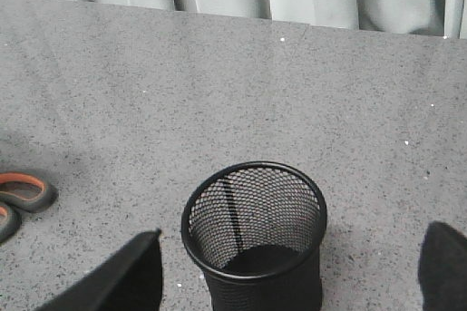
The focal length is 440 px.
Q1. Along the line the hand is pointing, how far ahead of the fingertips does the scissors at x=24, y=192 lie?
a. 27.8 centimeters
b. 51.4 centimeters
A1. a

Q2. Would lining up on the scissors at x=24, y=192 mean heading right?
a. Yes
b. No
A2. b

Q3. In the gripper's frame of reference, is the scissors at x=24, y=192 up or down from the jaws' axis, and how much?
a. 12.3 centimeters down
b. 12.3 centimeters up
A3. a

